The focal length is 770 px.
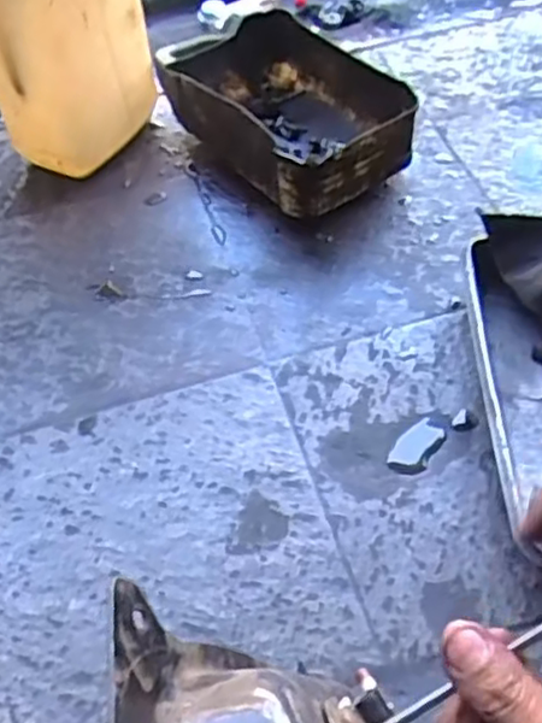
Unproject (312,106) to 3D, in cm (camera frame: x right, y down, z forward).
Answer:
(5.1, -31.4, 94.5)

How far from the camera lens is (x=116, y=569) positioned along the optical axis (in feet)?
2.041

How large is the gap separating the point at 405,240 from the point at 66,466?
1.368 ft

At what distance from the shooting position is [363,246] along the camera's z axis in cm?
82.2

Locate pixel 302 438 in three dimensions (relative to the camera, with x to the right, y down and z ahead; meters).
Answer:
(0.028, 0.068, 0.686)

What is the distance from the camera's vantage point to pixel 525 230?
0.709 meters

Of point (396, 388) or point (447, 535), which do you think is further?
point (396, 388)

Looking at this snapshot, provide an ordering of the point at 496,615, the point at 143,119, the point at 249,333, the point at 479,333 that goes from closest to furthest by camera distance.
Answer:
the point at 496,615, the point at 479,333, the point at 249,333, the point at 143,119

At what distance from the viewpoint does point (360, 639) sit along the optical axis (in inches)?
22.87

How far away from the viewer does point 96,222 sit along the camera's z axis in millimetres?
862

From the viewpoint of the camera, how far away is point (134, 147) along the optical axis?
93.7 cm

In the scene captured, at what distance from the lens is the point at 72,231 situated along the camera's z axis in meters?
0.860

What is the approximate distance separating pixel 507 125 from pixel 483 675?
780mm

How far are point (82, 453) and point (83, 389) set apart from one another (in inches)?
2.81

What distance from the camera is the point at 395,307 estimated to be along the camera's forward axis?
0.763 m

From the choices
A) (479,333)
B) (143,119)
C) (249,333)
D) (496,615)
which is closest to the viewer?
(496,615)

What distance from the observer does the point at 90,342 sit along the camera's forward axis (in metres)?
0.766

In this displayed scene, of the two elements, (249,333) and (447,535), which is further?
(249,333)

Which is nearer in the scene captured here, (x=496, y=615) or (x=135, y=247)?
(x=496, y=615)

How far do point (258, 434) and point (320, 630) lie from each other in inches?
7.06

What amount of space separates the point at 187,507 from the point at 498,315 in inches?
13.63

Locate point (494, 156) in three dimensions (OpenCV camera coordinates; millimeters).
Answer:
(257, -237, 887)

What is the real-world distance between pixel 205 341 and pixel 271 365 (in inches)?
2.82
